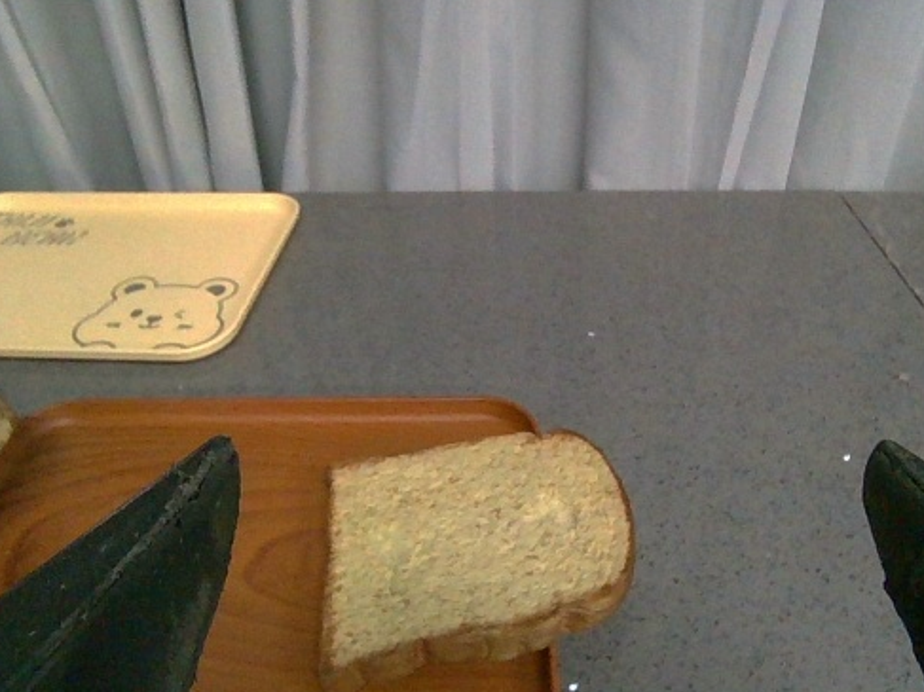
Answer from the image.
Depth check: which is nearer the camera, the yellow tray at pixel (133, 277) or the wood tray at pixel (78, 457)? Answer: The wood tray.
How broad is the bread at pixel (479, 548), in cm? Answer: 14.1cm
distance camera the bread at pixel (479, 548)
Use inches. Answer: I'd say 13.6in.
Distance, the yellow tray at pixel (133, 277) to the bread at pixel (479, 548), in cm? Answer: I'd say 38.6cm.
